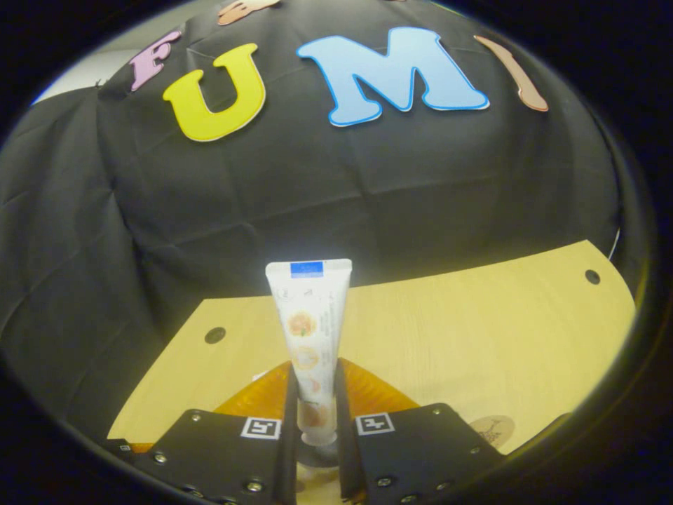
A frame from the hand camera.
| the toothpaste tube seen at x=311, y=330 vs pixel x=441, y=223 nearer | toothpaste tube seen at x=311, y=330 |
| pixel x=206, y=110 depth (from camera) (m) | 0.402 |
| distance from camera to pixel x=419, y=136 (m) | 0.392 |
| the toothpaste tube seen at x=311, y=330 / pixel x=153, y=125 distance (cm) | 78.9 |
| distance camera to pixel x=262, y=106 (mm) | 402 |
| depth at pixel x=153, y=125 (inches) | 15.9 |
